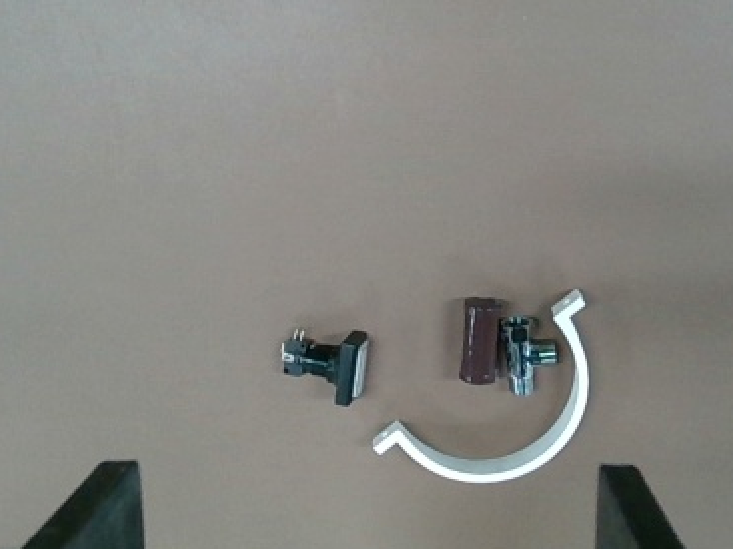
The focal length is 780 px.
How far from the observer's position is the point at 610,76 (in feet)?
1.79

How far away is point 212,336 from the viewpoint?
0.62 metres

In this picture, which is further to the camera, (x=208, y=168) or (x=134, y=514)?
(x=208, y=168)

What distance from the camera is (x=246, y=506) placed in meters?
0.66

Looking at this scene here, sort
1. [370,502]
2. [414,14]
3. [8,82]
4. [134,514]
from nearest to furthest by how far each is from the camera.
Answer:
1. [134,514]
2. [414,14]
3. [8,82]
4. [370,502]

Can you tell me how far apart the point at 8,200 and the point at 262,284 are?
207 millimetres

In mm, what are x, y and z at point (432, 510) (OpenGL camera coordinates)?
(54, -190, -641)

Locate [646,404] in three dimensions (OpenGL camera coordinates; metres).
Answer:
(0.220, -0.102, -0.602)

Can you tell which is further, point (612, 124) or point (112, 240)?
point (112, 240)

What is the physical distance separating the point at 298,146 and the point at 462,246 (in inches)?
5.70

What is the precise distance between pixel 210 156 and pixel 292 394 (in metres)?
0.20

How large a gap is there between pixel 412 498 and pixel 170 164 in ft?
1.07

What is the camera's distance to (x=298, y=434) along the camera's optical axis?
2.089ft

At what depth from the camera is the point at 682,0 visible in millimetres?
527

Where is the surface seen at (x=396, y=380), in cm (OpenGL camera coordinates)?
(2.4, -8.3, -61.8)

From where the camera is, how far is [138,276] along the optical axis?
0.62 meters

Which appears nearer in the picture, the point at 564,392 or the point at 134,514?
the point at 134,514

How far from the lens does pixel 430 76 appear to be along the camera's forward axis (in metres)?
0.56

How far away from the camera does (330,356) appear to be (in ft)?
1.97

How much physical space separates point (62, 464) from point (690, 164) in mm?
552

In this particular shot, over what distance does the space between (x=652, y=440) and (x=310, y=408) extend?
0.27 meters

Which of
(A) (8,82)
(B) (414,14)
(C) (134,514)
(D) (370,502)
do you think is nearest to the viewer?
(C) (134,514)

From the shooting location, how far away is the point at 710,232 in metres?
0.56
